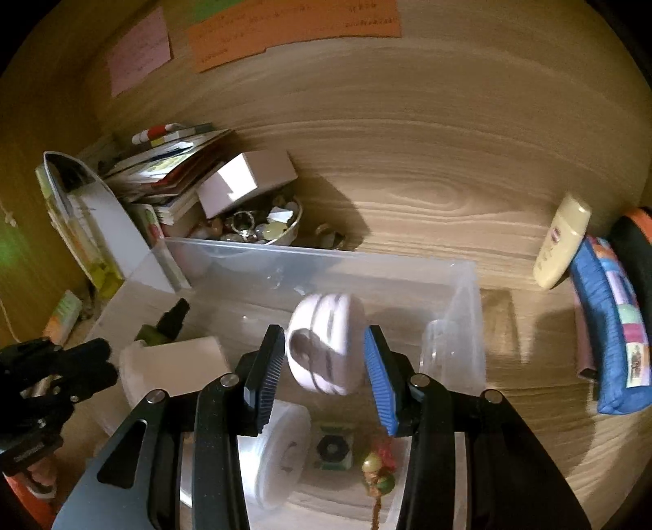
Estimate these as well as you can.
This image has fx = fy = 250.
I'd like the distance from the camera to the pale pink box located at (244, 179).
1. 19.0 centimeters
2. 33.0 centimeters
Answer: 1. 19.0 centimeters
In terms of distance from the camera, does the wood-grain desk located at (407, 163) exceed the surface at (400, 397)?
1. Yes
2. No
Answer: 1. Yes
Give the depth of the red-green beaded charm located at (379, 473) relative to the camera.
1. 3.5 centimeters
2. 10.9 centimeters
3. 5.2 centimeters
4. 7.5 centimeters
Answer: 2. 10.9 centimeters
